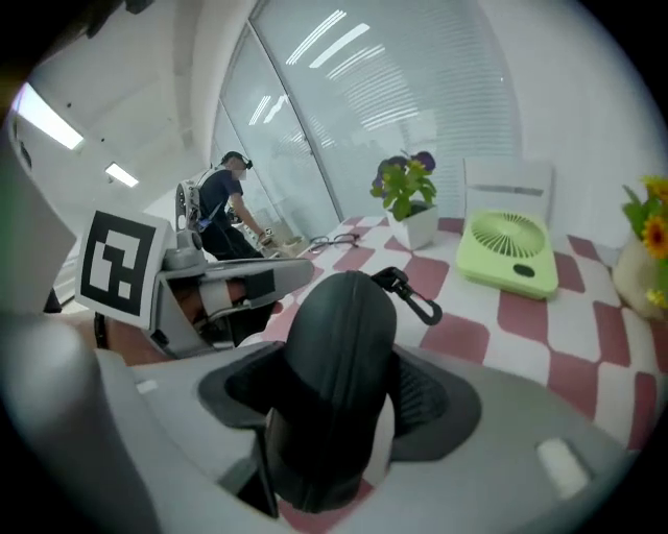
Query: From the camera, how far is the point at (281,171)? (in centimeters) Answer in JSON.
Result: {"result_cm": 131.3}
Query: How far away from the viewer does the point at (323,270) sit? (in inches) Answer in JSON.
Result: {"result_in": 12.4}
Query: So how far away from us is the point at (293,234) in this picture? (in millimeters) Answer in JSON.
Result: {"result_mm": 2009}
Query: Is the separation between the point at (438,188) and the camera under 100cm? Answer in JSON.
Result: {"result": true}
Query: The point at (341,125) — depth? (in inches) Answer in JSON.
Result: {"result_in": 27.6}
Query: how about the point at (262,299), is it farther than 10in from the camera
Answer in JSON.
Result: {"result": false}
